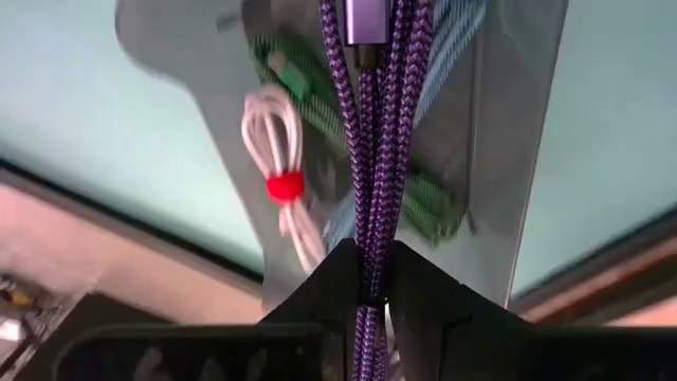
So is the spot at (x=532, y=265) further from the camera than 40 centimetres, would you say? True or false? False
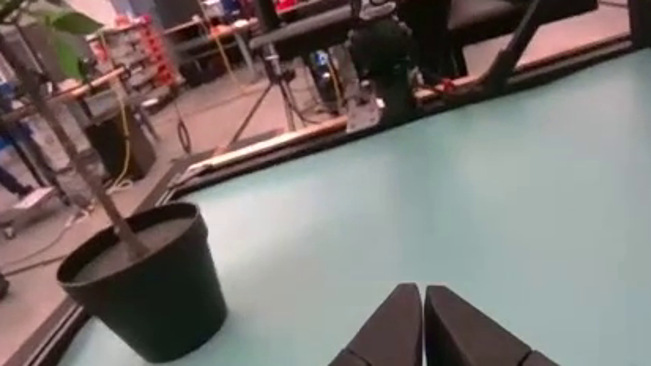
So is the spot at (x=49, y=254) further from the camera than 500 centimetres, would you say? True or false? False
